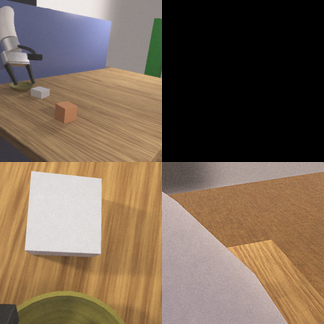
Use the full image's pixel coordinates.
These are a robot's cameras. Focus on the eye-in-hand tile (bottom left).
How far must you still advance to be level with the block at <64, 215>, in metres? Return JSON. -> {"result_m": 0.043}
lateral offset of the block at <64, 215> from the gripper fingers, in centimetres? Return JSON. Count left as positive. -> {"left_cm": 1.8}
